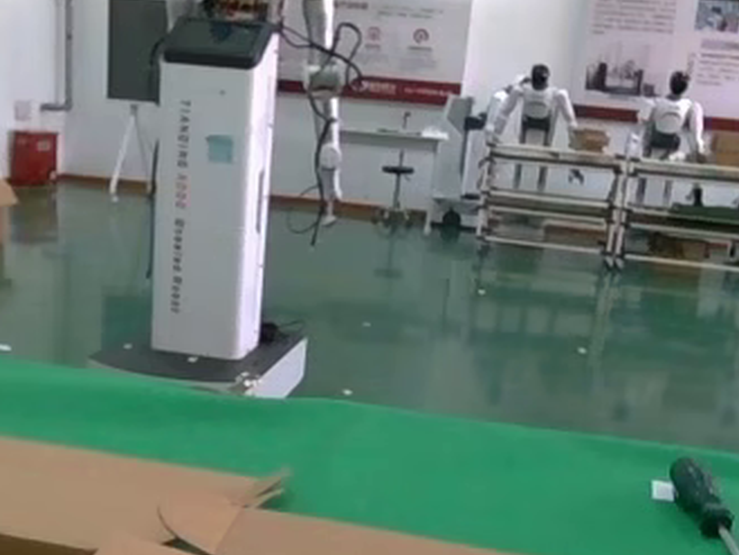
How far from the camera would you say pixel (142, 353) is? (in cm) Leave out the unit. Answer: 257.6
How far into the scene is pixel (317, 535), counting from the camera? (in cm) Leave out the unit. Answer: 44.1
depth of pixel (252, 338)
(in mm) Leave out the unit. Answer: 2687
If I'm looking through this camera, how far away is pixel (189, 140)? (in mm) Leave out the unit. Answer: 2510
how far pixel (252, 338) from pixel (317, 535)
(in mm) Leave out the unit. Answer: 2270
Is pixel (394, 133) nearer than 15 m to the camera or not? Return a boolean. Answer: True
